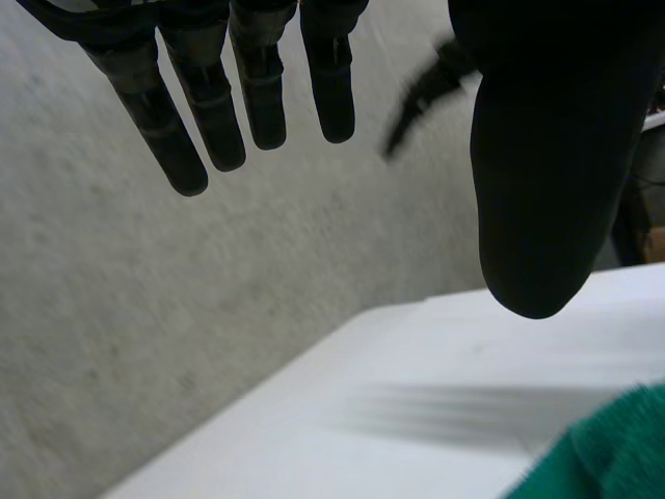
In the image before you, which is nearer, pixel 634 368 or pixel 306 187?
pixel 634 368

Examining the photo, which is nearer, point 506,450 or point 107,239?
point 506,450

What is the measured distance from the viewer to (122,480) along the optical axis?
55.9cm

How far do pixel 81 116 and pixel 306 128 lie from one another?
47.2cm

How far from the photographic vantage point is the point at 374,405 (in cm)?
48.5

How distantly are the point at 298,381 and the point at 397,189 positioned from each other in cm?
67.2

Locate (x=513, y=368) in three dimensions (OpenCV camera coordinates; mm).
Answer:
(198, 127, 447)

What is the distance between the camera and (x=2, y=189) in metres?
0.532

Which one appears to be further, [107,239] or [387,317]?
[387,317]

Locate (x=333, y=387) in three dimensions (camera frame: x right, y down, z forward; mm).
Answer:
(-1, 194, 590)

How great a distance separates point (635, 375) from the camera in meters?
0.358

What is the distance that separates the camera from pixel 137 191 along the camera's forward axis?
2.147ft

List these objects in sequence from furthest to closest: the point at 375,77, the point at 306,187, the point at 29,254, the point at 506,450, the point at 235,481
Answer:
the point at 375,77
the point at 306,187
the point at 29,254
the point at 235,481
the point at 506,450

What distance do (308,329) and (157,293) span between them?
0.313 m

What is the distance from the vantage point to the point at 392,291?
3.462 feet

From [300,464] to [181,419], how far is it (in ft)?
0.953

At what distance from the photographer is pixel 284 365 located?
2.563ft

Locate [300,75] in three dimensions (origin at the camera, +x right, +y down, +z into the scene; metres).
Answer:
(-0.079, -0.427, 0.976)

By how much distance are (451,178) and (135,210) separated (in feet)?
3.493

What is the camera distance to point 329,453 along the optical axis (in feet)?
1.384

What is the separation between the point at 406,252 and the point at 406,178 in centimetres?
23.1

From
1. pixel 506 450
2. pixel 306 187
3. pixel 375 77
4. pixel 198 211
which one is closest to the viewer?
pixel 506 450

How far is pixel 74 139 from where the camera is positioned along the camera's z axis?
1.982 ft
